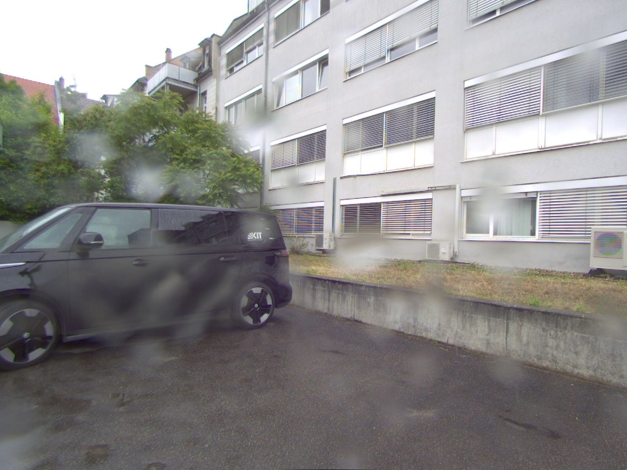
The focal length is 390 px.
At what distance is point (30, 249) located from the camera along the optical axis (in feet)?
14.8

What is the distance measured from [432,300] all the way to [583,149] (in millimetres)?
6200

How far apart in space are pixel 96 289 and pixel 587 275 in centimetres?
878

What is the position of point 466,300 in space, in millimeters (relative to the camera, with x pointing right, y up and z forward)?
(2053, -853, 5080)

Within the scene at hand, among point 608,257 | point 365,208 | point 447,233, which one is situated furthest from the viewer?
point 365,208

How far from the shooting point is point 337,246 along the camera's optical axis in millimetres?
15160

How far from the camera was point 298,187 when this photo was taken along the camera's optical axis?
17303 millimetres

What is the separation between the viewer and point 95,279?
15.9 ft

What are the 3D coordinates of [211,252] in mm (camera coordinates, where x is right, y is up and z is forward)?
(-1521, -254, 5888)

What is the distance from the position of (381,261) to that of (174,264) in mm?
6662

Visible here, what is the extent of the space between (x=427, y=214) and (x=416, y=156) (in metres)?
1.93

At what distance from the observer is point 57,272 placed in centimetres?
460

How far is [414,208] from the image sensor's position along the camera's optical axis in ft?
40.8

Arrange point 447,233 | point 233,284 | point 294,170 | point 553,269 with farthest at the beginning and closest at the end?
point 294,170
point 447,233
point 553,269
point 233,284

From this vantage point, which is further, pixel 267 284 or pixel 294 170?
pixel 294 170

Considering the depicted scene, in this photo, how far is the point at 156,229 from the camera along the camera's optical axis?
520 centimetres

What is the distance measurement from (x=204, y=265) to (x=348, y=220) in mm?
9632

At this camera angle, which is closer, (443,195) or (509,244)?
(509,244)

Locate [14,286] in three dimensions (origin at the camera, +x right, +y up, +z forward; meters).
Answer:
(-3.25, -0.54, 4.37)

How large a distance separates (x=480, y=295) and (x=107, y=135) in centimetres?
1624

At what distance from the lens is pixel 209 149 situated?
1660 cm

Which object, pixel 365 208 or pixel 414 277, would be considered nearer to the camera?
pixel 414 277

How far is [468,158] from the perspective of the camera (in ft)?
35.7
